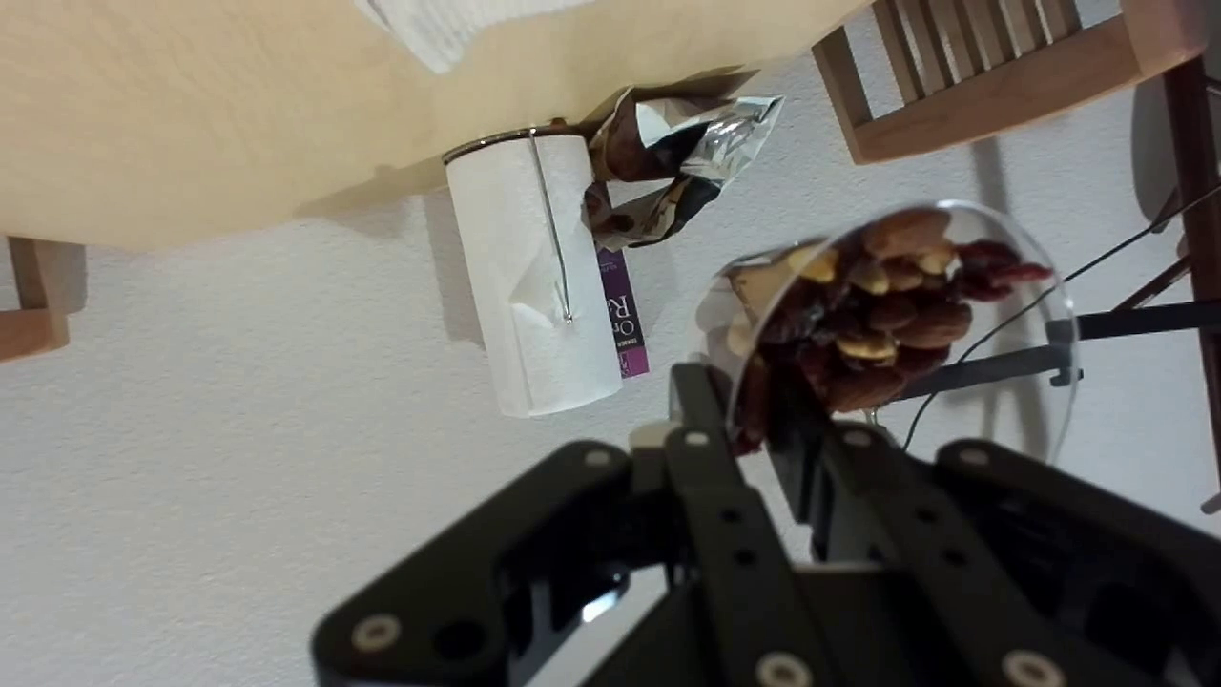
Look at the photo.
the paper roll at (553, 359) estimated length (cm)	28.6
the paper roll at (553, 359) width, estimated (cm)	13.9
